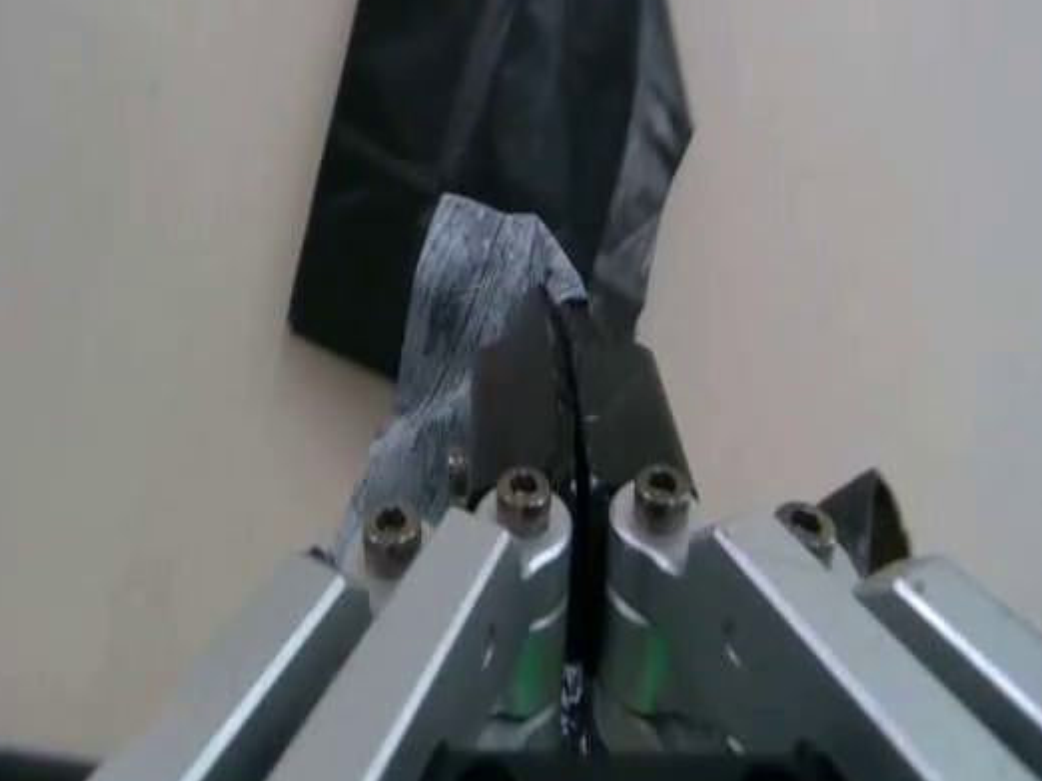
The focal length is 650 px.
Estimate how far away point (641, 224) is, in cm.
54.5
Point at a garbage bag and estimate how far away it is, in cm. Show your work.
Position in the image: (512, 80)
Edge pixels: (344, 69), (684, 147)
Apparent size = sqrt((684 - 344)^2 + (147 - 69)^2) = 349 px
True size: about 28.7 cm
Depth = focal length * true size / apparent size = 650 * 28.7 / 349 = 53.5 cm
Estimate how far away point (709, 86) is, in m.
0.58
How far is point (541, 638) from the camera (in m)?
0.09
